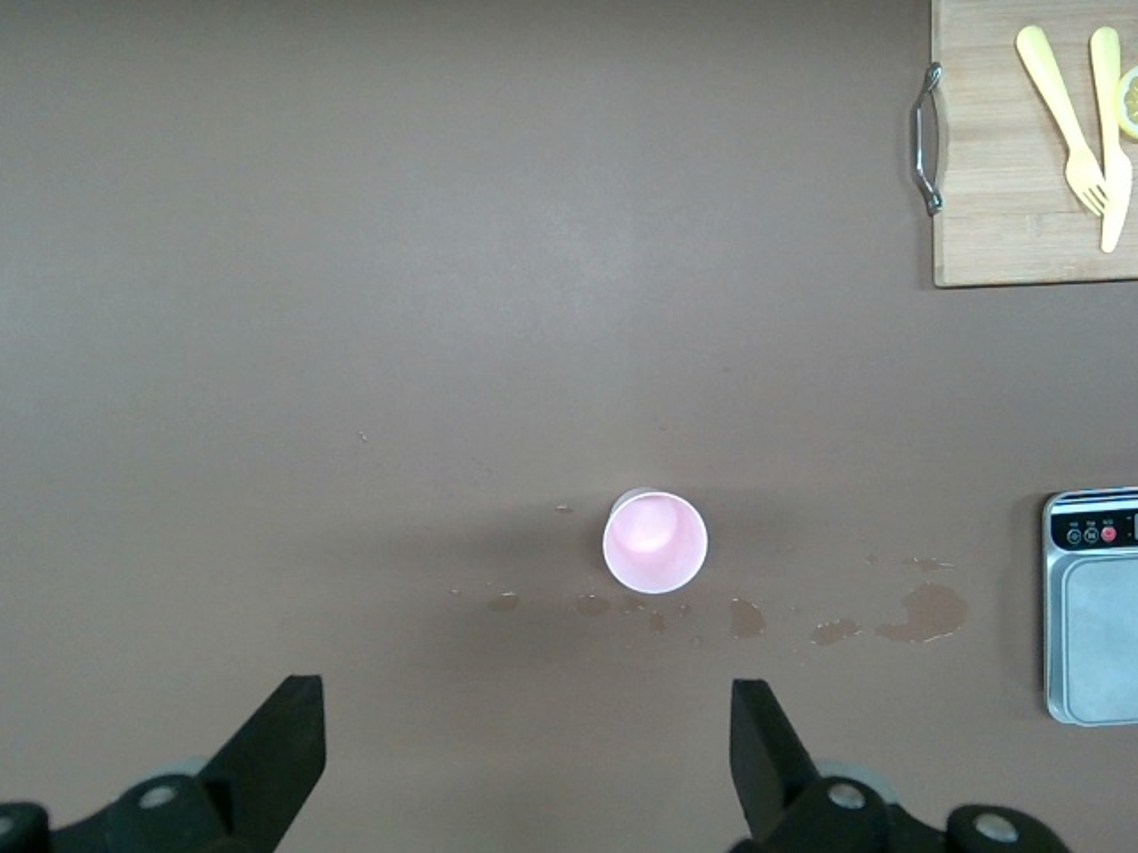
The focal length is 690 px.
Prompt: Set the gripper width for the pink cup: how wide is it in millimeters?
Response: 83 mm

Prompt: Checking: how far is the scale at column 1089, row 525 from the pink cup at column 653, row 541 in millimeters?
Response: 365 mm

